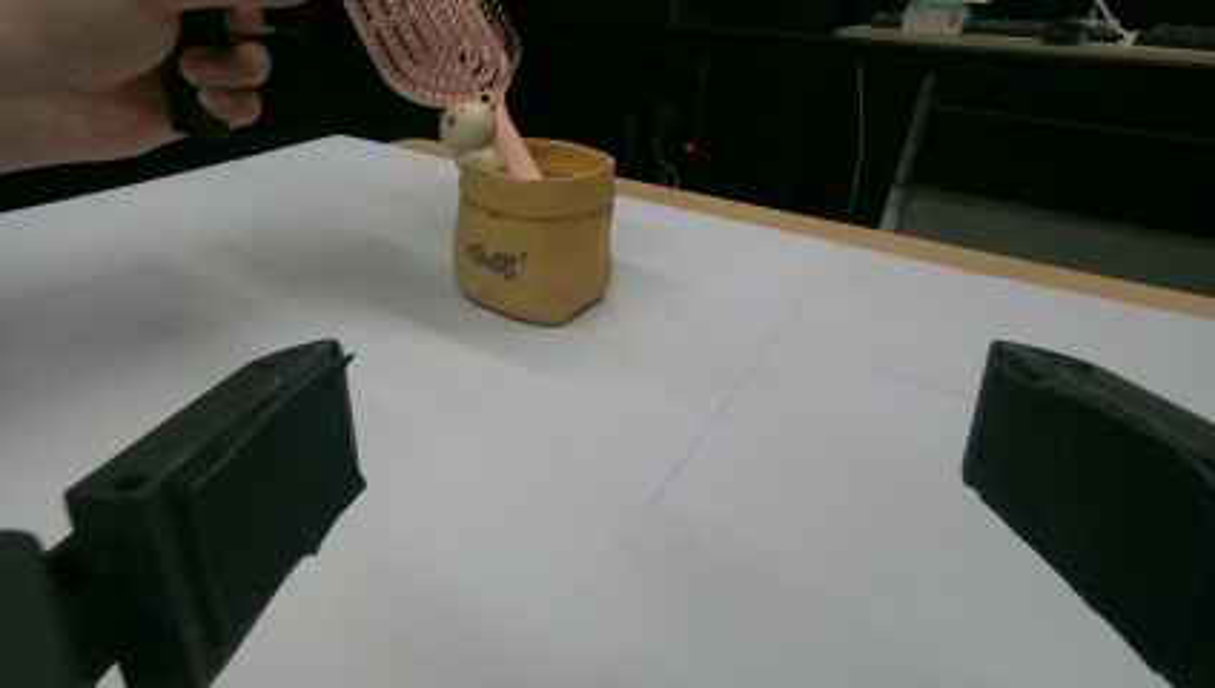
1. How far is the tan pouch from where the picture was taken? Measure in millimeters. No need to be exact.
290
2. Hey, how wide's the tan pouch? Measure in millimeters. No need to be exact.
76
